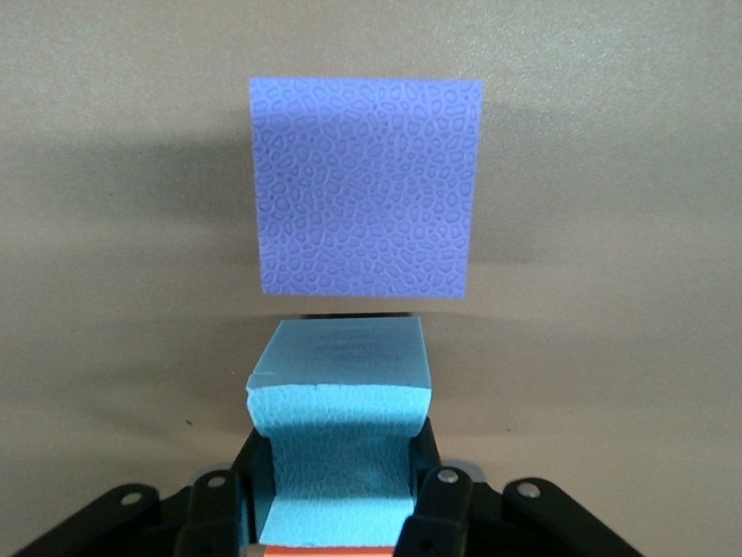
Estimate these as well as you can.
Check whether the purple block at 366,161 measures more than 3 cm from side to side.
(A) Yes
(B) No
A
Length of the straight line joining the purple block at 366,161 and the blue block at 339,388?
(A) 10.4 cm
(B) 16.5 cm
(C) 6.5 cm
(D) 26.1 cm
C
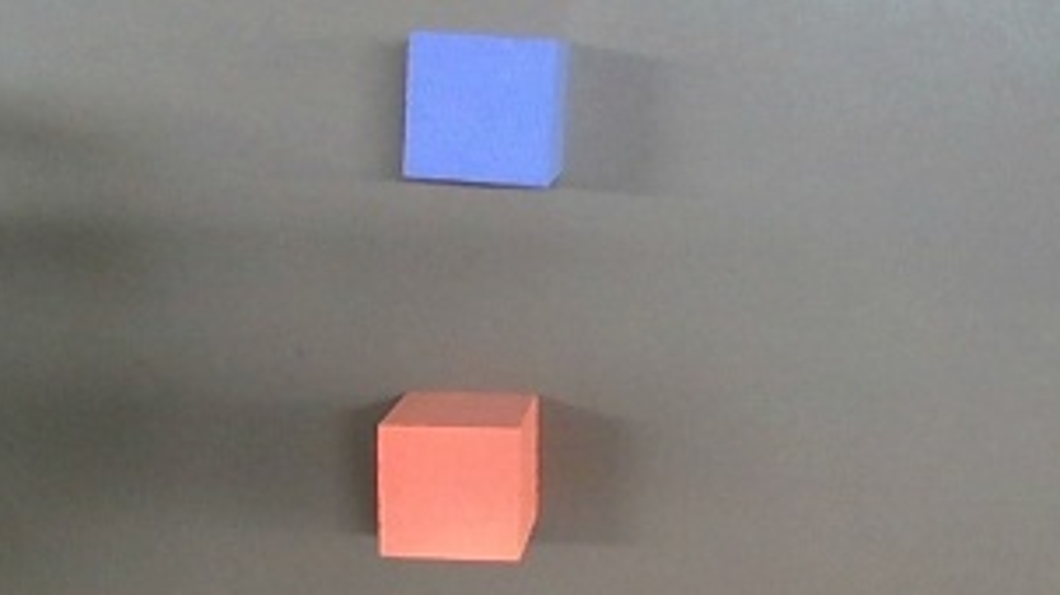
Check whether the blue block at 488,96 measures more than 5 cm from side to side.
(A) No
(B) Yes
B
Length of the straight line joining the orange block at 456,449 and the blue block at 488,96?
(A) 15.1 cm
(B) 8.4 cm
A
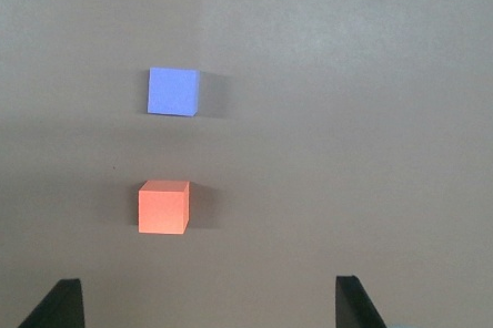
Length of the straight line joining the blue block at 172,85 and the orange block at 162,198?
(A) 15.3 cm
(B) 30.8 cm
A
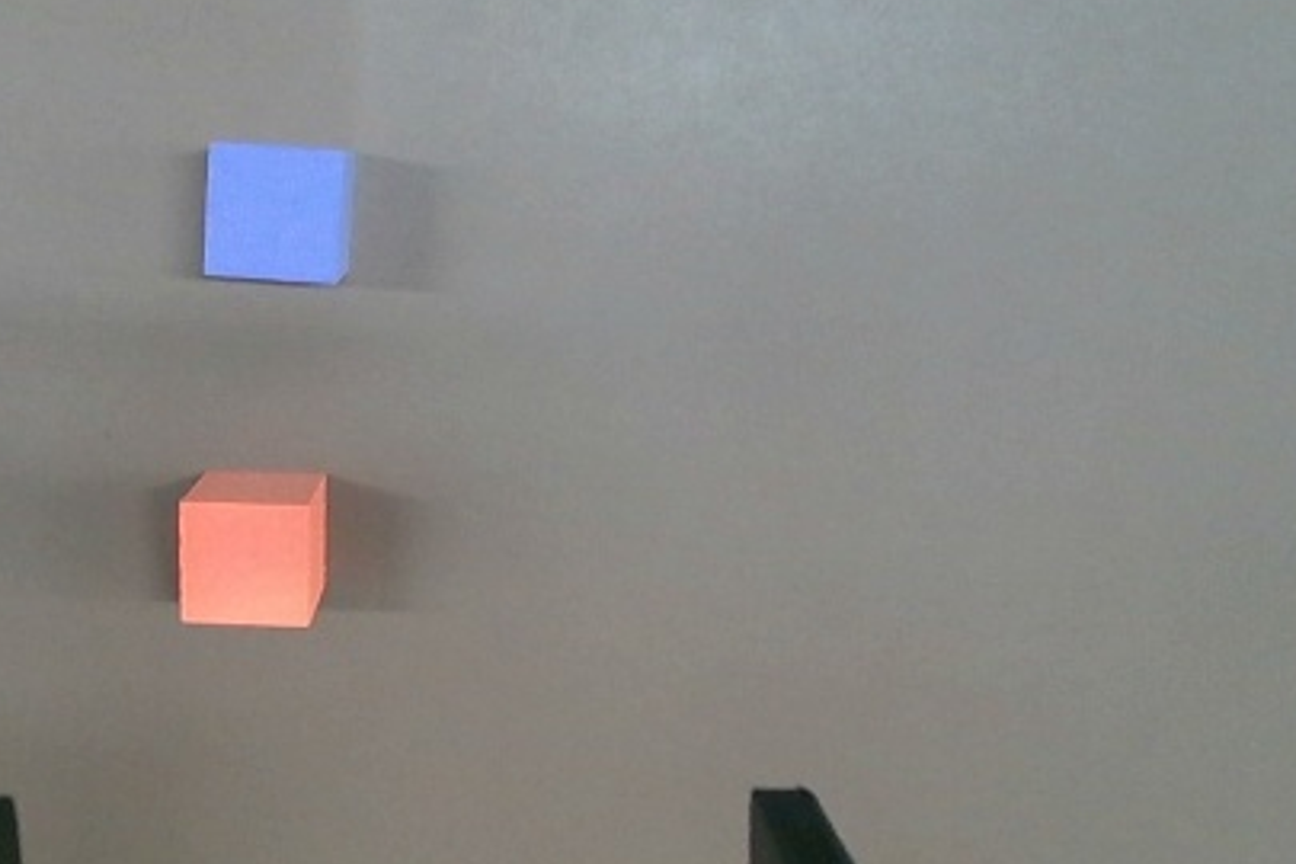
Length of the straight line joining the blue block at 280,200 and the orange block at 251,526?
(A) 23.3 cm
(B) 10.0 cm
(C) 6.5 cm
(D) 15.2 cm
D
